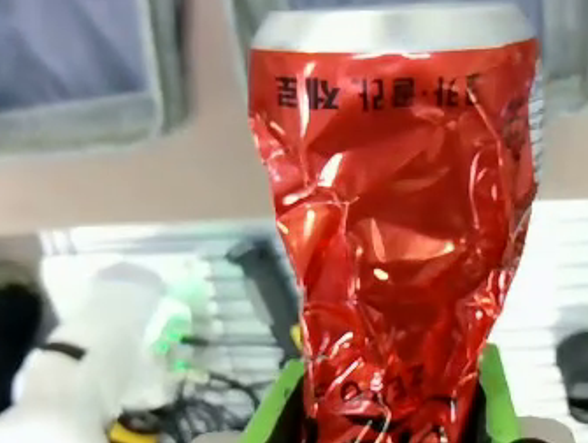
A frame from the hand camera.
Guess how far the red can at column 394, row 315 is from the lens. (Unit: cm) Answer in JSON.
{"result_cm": 11.2}

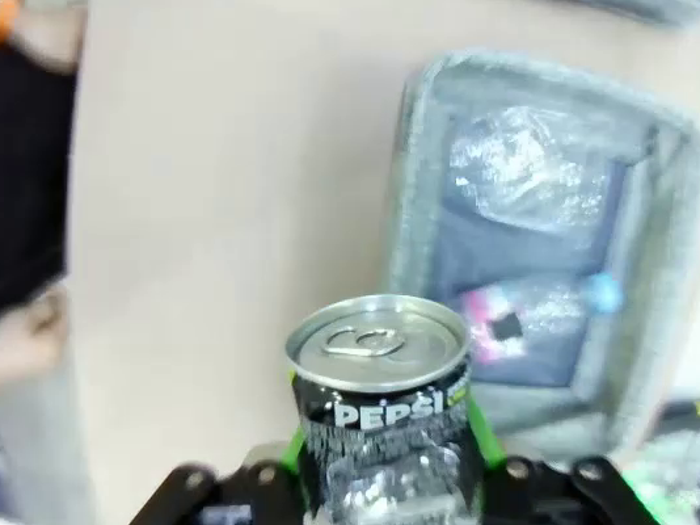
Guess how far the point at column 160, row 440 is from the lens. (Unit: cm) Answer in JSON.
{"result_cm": 42.9}

